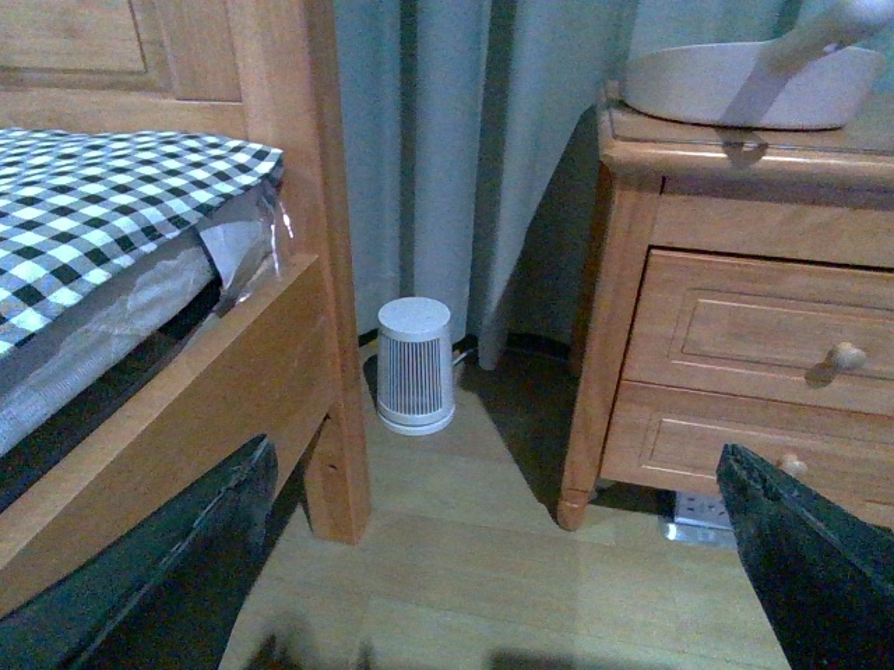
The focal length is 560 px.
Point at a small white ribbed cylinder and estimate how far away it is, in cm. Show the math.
Location: (415, 363)
Edge pixels: (377, 366), (453, 366)
Span in pixels = 453 - 377 = 76 px
Real span: about 11.8 cm
Depth = focal length * real span / span in pixels = 560 * 11.8 / 76 = 86.9 cm
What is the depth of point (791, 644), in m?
0.080
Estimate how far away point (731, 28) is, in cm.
67.2
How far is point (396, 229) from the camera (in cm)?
97.4
